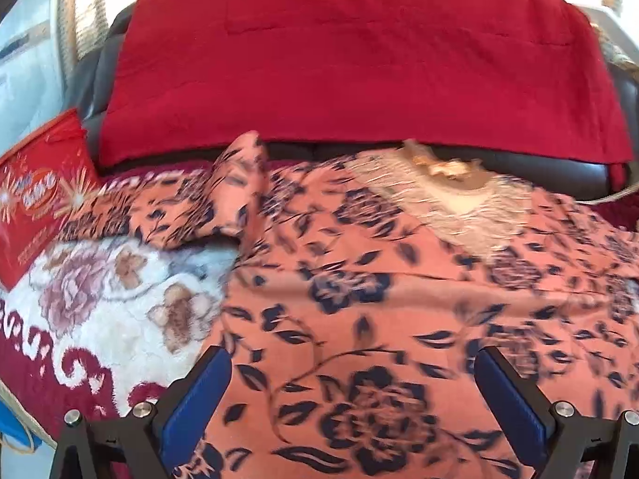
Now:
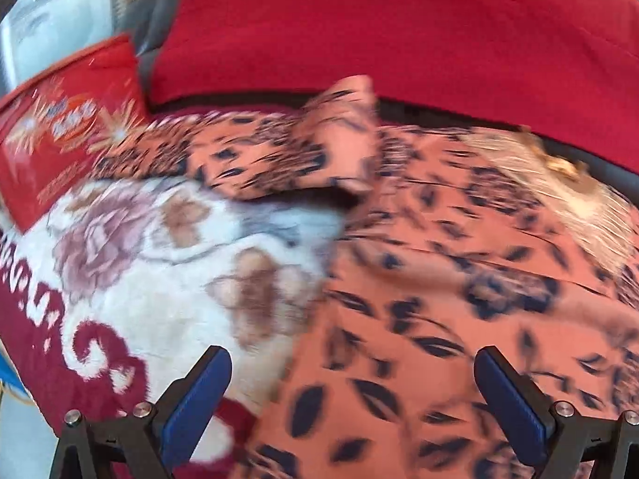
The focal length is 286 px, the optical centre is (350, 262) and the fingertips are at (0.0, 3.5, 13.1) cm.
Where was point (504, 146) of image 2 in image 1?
[383, 164]
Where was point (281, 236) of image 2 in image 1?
[195, 272]
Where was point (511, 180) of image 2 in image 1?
[378, 195]
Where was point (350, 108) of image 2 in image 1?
[236, 166]
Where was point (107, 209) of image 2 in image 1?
[75, 266]
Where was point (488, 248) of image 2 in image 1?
[344, 257]
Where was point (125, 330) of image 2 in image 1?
[96, 350]
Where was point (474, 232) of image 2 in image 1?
[335, 247]
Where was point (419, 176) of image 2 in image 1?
[299, 209]
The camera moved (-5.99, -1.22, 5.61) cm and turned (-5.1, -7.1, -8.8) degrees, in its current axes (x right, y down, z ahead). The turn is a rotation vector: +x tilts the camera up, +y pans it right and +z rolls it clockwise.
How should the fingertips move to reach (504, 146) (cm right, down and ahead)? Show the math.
In image 1: (383, 164)
Lens distortion: too large to triangulate
Depth by eye: about 26.2 cm
Right of the camera: about 17.0 cm
Down from the camera: about -12.8 cm
Offset = (right, down, depth) - fingertips = (17.0, -12.8, 26.2) - (0.0, 3.5, 13.1) = (17.0, -16.3, 13.1) cm
Between the fingers? no
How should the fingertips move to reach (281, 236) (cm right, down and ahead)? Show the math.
In image 1: (195, 272)
Lens distortion: too large to triangulate
Depth by eye: about 20.5 cm
Right of the camera: about -5.1 cm
Down from the camera: about -2.0 cm
Offset = (right, down, depth) - fingertips = (-5.1, -2.0, 20.5) - (0.0, 3.5, 13.1) = (-5.1, -5.5, 7.4) cm
Between the fingers? no
